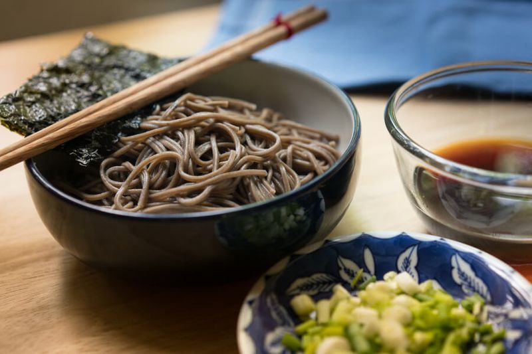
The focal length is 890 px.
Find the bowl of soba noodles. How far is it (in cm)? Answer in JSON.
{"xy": [211, 177], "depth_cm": 43.4}
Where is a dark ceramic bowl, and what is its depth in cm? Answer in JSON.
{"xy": [214, 228], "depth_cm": 38.9}
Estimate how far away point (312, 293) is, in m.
0.41
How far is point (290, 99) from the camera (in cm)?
53.5
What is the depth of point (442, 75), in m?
0.52
